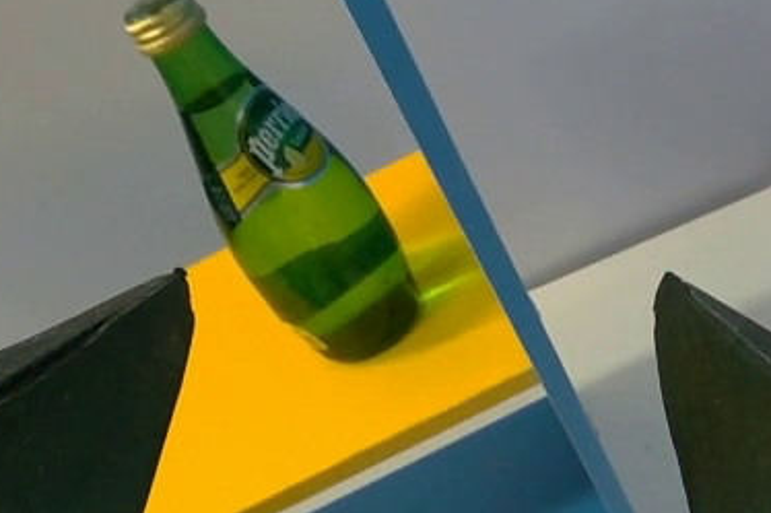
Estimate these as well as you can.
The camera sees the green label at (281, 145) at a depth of thirteen inches.
